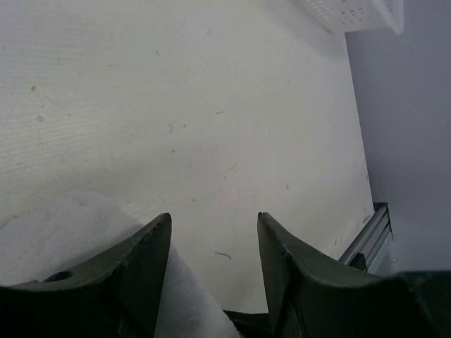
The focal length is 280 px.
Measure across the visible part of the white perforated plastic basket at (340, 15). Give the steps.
Real size ≈ 14.4 cm
Opposite edges: (315, 16), (403, 16)
Apparent size = 403 − 315 = 88 px
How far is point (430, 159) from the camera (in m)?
0.56
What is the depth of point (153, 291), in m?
0.11
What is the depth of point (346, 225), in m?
0.49
